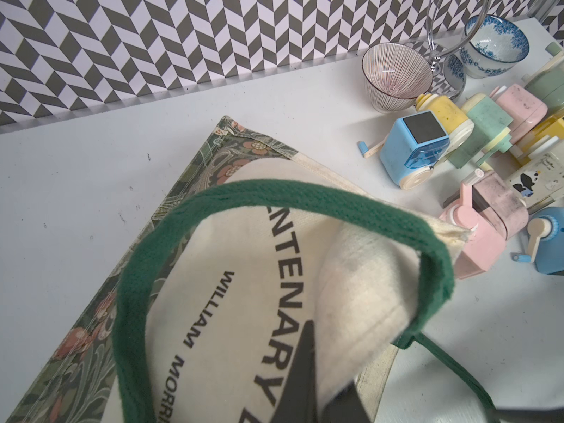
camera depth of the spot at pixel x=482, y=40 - 472 millimetres
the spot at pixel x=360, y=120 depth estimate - 443 millimetres
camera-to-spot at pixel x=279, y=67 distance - 492 millimetres
